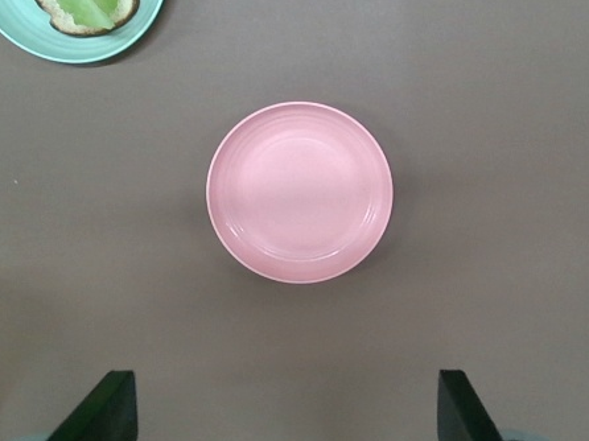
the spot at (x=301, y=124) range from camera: 545mm.
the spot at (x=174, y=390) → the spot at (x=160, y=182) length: 255mm.
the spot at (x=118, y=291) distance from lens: 607mm.
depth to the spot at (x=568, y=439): 641mm.
